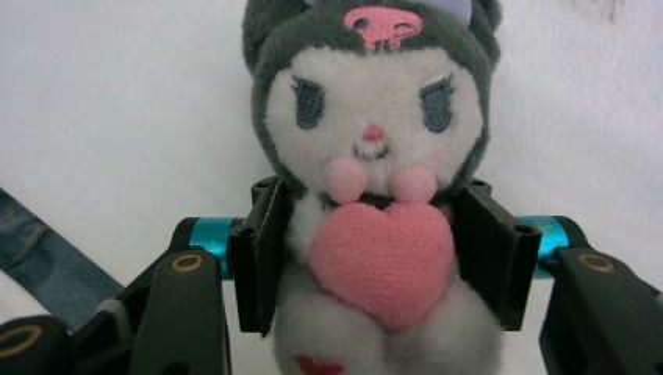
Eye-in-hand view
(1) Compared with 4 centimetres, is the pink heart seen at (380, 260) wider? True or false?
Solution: false
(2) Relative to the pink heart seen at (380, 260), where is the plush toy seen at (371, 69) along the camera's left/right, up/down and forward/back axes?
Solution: left 0.1 centimetres, then up 4.0 centimetres, then forward 0.3 centimetres
